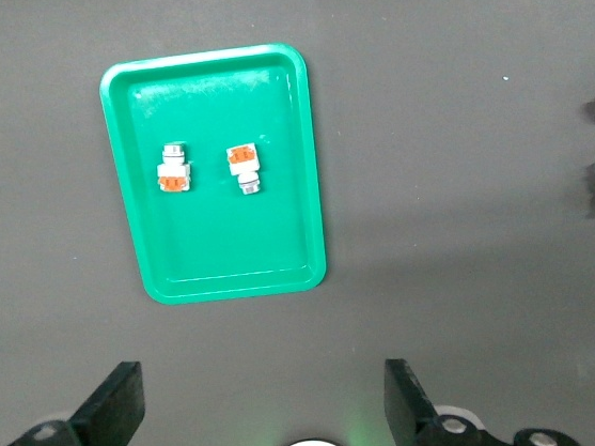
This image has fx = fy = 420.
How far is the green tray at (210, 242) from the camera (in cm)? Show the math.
Physical span ≈ 33.0 cm
Edges: (199, 54), (230, 298)
Span in pixels = sqrt((230 - 199)^2 + (298 - 54)^2) = 246 px
Distance from the camera = focal length * physical span / span in pixels = 420 * 33.0 / 246 = 56.3 cm
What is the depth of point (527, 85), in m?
0.543
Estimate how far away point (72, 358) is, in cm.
66.1
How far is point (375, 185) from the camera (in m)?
0.582
